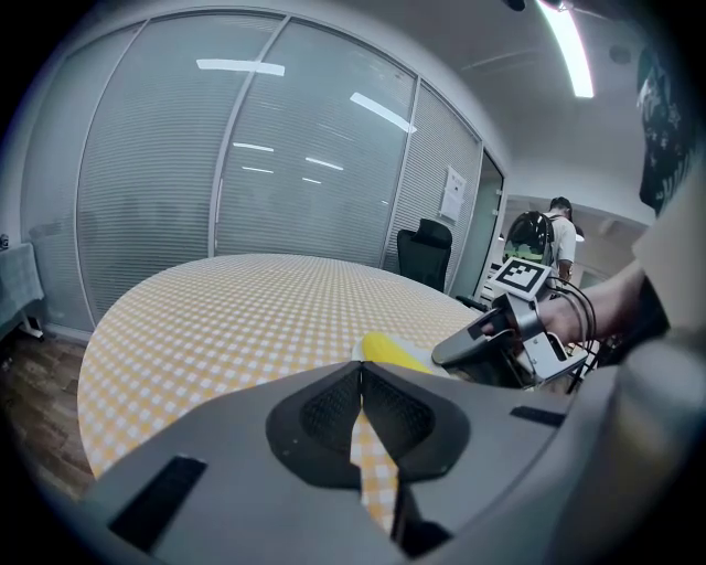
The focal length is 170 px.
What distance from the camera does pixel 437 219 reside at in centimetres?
130.1

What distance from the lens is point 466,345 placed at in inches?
6.78

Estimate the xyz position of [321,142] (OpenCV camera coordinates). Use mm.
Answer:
(-181, -768, 751)

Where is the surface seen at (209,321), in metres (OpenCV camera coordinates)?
(-0.231, 0.063, 0.212)

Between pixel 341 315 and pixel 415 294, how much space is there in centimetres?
33.2

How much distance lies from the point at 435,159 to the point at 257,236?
1.408 metres

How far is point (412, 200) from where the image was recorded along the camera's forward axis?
1.124 m

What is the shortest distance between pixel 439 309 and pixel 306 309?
0.377 meters

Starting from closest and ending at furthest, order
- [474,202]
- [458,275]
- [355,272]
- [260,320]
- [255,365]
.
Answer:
[255,365]
[260,320]
[355,272]
[474,202]
[458,275]

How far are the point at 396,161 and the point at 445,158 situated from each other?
1.819ft

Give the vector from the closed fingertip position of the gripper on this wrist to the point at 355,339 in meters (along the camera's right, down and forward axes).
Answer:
(-0.006, 0.039, 0.152)

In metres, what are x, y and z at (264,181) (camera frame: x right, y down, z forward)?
(-0.460, -0.514, 0.712)

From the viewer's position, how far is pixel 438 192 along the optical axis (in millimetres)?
1208

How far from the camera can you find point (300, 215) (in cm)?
85.7

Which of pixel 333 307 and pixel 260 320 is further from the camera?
pixel 333 307

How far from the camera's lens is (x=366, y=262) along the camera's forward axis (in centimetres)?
114.8

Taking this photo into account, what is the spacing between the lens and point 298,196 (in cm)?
81.7

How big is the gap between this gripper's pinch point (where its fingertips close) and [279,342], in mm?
160

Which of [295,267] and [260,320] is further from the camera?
[295,267]

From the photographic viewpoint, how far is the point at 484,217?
187.3cm

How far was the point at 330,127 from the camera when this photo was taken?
732 millimetres

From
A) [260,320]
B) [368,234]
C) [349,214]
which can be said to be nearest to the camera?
[260,320]

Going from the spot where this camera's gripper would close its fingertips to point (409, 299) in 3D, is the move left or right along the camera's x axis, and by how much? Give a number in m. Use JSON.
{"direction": "right", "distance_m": 0.162}

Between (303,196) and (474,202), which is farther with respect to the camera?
(474,202)

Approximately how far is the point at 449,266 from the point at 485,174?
1.447 m

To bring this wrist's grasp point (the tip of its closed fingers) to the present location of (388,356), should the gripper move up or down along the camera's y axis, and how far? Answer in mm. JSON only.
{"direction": "down", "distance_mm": 28}

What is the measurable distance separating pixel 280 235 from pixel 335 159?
534 millimetres
